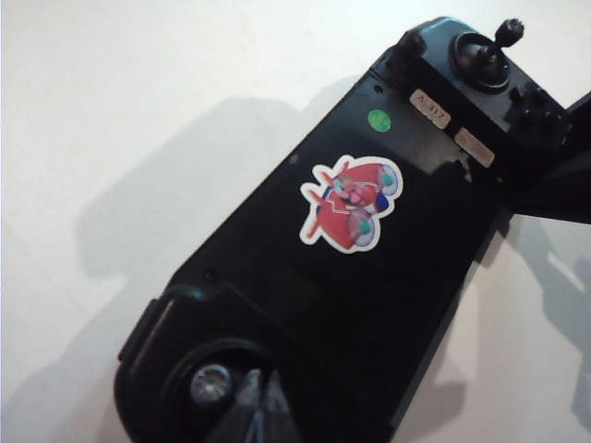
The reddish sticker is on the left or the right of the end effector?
Right, no doubt.

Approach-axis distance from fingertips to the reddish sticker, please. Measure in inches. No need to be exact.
3in forward.

